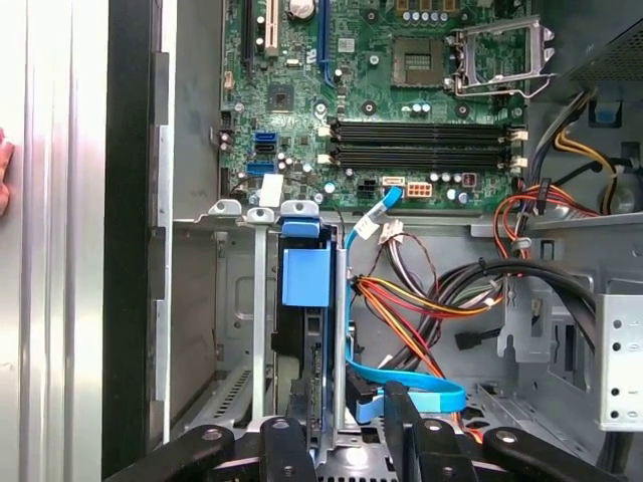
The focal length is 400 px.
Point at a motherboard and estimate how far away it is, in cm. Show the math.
Location: (343, 104)
Opposite edges: (222, 100), (524, 106)
Span in the image = √((524 − 222)² + (106 − 100)²) = 302 px
Actual span ≈ 24.3 cm
Depth = focal length × actual span / span in the image = 400 × 24.3 / 302 = 32.2 cm
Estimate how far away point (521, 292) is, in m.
0.276
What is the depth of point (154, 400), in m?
0.172
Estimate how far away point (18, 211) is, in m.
0.346
